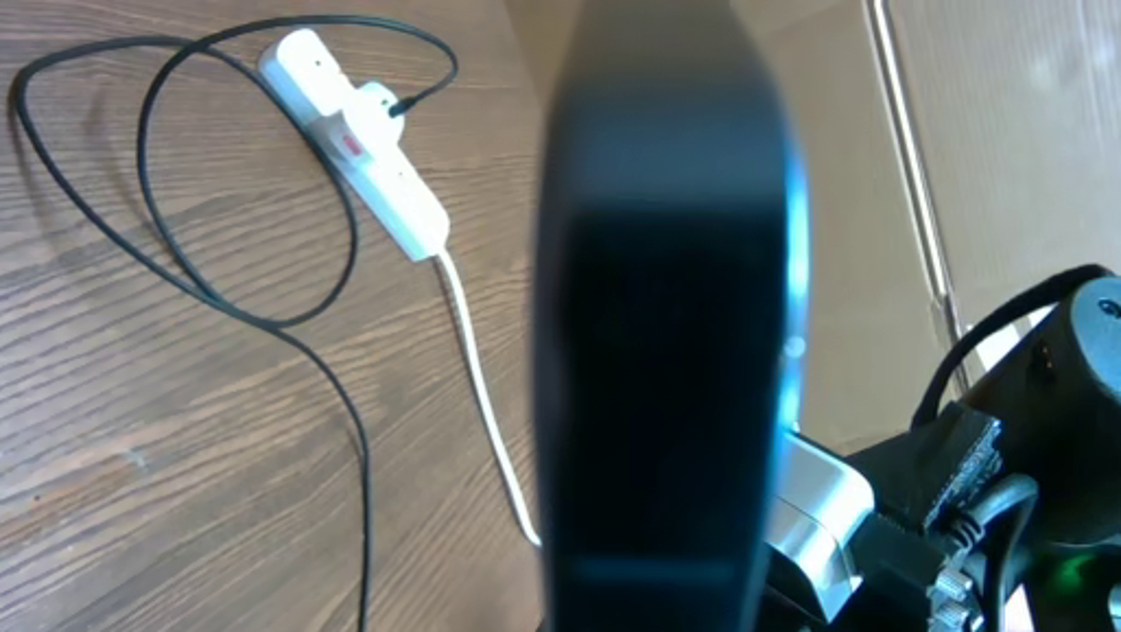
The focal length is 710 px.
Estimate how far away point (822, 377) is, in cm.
101.4
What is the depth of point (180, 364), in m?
0.434
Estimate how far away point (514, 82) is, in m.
0.936
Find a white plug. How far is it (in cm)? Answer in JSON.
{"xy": [344, 112], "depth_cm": 54.4}
